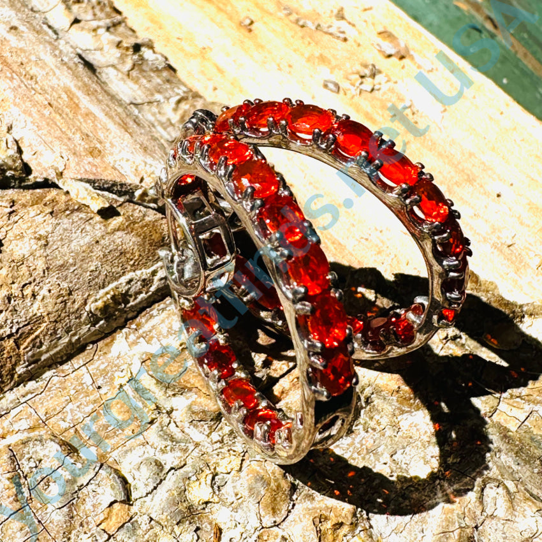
Q: Between the silver latch mechanism at pixel (197, 246) and the red gemstone at pixel (326, 320), what's the distance? Spell it out.
A: two centimetres
Q: How far back from the lens is the red gemstone at pixel (326, 320)? Spell it out.
A: nine centimetres
